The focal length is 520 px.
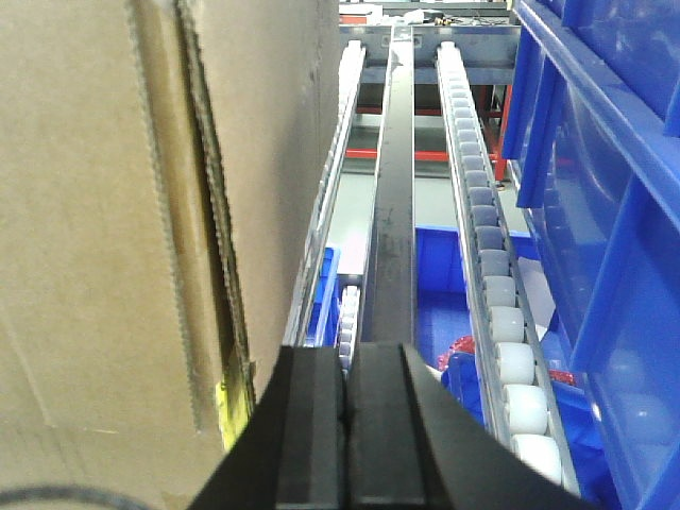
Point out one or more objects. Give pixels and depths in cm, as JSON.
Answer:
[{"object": "box", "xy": [117, 234], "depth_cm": 14.1}, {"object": "black rail", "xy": [393, 213], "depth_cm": 48.3}]

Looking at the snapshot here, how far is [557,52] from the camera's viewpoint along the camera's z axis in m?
0.341

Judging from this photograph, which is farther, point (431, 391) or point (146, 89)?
point (146, 89)

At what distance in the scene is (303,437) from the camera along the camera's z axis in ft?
0.260

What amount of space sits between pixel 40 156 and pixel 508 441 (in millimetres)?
292

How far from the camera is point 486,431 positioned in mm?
78

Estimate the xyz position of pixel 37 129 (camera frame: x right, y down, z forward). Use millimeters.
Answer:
(-74, -27, 129)

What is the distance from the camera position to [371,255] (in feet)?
1.364

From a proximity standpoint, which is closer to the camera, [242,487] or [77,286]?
[242,487]

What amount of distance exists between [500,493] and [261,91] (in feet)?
0.501

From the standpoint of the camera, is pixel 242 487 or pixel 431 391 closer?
pixel 242 487

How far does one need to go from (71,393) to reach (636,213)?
259mm

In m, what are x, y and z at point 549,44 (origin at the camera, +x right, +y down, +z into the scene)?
(0.144, -0.132, 0.358)

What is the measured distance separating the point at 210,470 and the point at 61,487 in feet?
0.250

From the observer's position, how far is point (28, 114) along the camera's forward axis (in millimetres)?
127

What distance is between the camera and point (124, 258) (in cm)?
14.5

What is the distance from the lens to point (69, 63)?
0.118 m

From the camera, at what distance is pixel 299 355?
0.105 m
